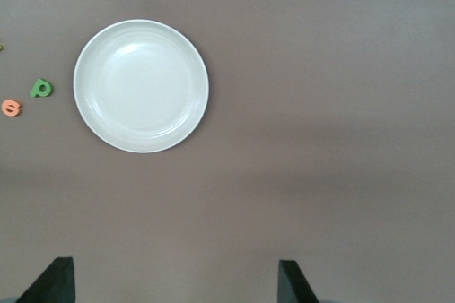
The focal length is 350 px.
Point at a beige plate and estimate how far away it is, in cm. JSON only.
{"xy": [141, 86], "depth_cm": 53.7}
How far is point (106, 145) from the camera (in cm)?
56.3
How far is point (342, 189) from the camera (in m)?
0.597
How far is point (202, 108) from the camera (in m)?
0.532
